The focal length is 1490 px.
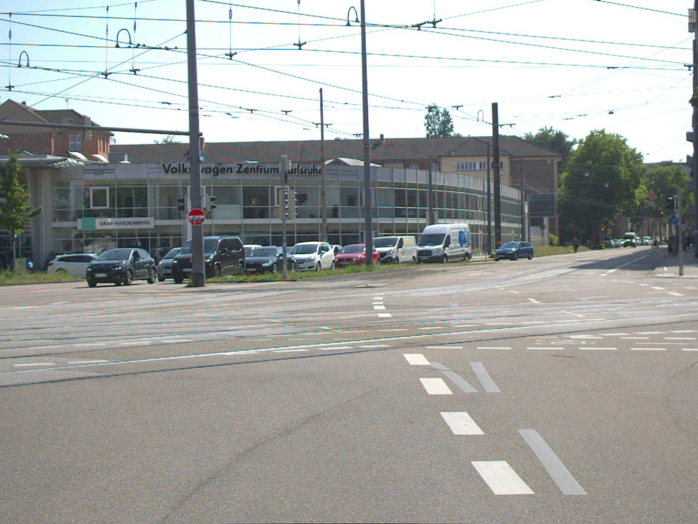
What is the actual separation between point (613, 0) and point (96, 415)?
14866 mm

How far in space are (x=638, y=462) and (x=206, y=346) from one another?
1152 centimetres

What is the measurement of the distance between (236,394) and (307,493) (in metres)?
5.72

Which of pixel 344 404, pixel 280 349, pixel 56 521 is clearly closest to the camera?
pixel 56 521

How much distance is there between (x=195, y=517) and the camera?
874 cm

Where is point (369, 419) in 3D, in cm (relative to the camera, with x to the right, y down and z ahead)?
(19, 140, 1341)

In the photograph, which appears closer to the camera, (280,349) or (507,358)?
(507,358)

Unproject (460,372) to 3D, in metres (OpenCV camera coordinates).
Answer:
(1.28, 1.26, 17.21)

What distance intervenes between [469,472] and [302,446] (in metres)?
1.77

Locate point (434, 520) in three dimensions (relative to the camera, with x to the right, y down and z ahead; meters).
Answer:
(0.50, 1.48, 8.67)

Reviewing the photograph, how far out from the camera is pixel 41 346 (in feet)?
73.8

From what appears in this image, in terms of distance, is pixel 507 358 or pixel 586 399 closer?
pixel 586 399

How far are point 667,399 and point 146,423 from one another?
5263 millimetres

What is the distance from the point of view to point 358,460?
11035mm

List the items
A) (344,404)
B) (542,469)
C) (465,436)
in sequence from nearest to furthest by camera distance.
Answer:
(542,469) → (465,436) → (344,404)

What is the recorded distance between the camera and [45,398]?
48.7 ft

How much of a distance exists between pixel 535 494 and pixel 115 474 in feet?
9.39

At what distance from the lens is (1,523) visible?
851 centimetres

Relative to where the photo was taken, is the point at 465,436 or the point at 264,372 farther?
the point at 264,372

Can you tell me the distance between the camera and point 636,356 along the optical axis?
768 inches

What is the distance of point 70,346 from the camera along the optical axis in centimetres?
2218

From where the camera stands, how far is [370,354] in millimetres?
19704

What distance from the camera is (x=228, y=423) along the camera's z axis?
13.0m
